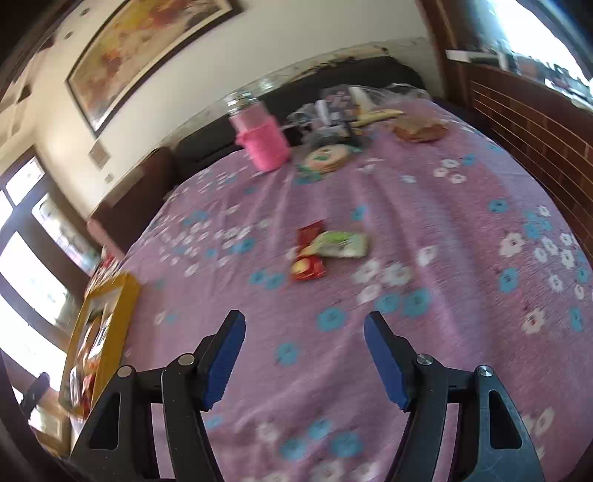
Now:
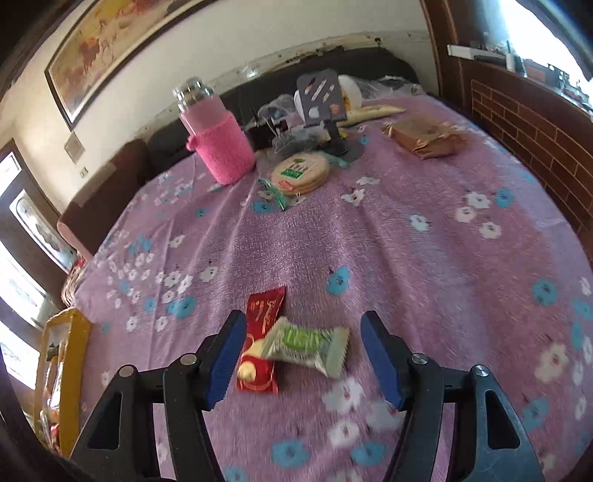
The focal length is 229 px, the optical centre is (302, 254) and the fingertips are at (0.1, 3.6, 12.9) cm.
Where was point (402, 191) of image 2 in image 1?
[398, 163]
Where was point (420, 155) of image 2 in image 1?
[412, 141]
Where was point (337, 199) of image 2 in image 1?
[354, 171]
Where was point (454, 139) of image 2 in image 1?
[437, 128]
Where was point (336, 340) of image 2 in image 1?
[359, 237]
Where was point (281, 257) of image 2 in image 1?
[318, 206]
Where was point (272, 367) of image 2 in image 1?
[318, 261]
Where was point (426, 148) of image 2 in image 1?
[416, 135]
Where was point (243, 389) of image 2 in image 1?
[297, 279]
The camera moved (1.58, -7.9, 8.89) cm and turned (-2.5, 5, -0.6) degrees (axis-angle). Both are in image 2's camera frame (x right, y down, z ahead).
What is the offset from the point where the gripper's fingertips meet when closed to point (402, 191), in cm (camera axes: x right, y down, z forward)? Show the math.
Match in image 1: (398, 163)
Lens distortion: too large to triangulate
Depth ≈ 20.1 cm
Right of the camera ≈ 9.7 cm
Down from the camera ≈ -6.2 cm
Offset = (right, down, depth) − fingertips = (9.7, -6.2, 20.1) − (0.1, 3.6, 12.9) = (9.6, -9.8, 7.2) cm
Between the fingers? no
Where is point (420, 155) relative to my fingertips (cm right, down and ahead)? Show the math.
Match in image 1: (412, 141)
Lens distortion: too large to triangulate
Depth ≈ 22.1 cm
Right of the camera ≈ 13.6 cm
Down from the camera ≈ -11.5 cm
Offset = (right, down, depth) − fingertips = (13.6, -11.5, 22.1) − (0.1, 3.6, 12.9) = (13.5, -15.1, 9.2) cm
Between the fingers? no
